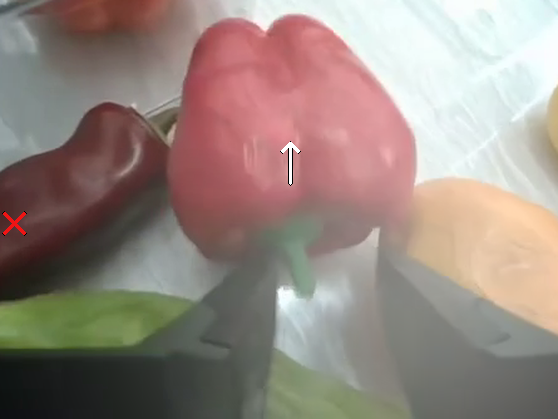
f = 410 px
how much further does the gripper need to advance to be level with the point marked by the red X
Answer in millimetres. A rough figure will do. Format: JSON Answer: {"answer_mm": 7}
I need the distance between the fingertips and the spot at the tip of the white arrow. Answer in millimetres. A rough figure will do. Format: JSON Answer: {"answer_mm": 34}
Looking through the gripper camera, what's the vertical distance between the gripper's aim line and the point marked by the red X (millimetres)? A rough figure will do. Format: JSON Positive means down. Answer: {"down_mm": -8}
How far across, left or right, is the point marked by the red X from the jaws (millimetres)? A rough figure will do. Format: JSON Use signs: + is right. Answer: {"right_mm": -86}
